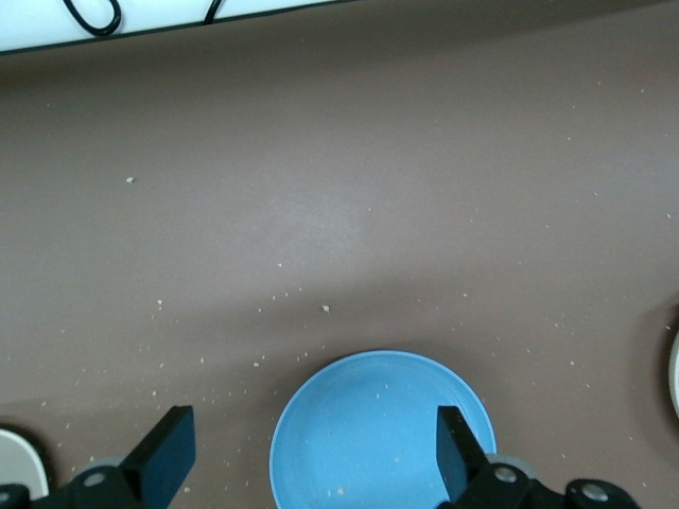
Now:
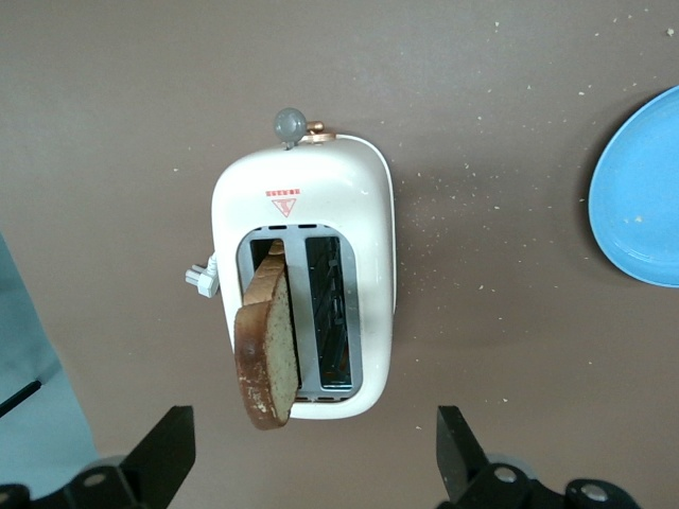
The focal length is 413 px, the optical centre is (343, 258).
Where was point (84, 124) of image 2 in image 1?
out of view
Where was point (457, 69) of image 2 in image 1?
[125, 345]
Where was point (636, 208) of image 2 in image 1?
[334, 480]
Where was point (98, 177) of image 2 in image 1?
out of view
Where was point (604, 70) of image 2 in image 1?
[274, 342]
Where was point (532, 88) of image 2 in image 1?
[206, 361]
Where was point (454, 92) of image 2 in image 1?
[124, 368]
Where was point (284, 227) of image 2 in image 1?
out of view
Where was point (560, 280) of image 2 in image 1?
out of view
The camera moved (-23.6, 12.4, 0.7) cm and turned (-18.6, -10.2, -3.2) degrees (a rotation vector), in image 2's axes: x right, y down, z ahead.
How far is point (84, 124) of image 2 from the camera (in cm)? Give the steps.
Match in image 1: out of view, so can't triangulate
Depth by eye ~ 44.9 cm
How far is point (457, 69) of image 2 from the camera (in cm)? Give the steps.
Match in image 1: (125, 345)
Lens distortion: small
With the camera's turn undone = (125, 345) rotated by (18.6, 10.2, 3.2) degrees = (213, 198)
Disparity in x = 213 - 457 = -244 px
Pixels from centre = 213 - 343 = -130 px
Depth = (focal length * move right - pixels from centre * move ahead) / disparity = (413 * (-23.6) - (-130) * 0.7) / (-244) = (-9746.8 - (-91)) / (-244) = -9655.8 / (-244) = 39.6 cm
